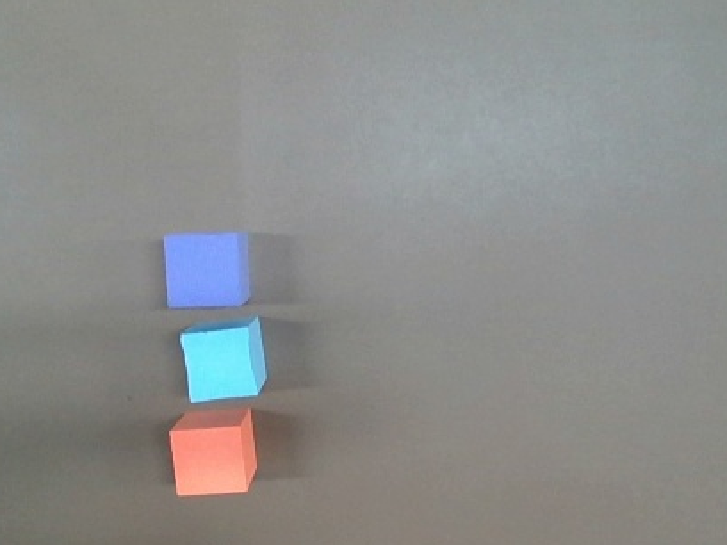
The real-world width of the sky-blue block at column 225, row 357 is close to 7cm.
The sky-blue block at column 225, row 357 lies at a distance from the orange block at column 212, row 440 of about 8cm.
